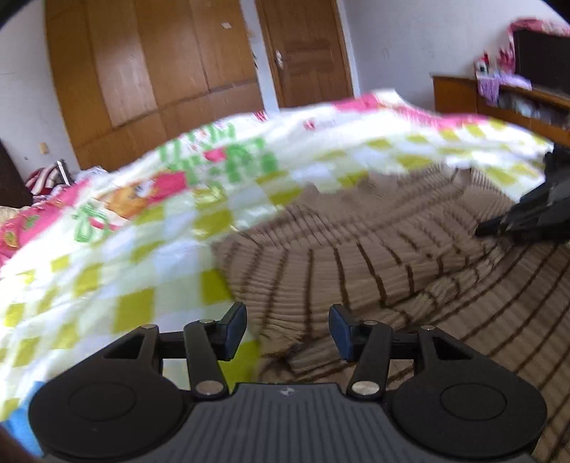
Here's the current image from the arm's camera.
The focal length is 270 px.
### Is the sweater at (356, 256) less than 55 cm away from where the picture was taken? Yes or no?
Yes

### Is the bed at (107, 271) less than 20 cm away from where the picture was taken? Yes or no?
No

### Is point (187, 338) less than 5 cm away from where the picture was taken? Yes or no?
No

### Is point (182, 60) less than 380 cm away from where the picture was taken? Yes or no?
Yes

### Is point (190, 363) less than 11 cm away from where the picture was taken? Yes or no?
Yes

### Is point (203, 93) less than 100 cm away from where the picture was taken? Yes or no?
No

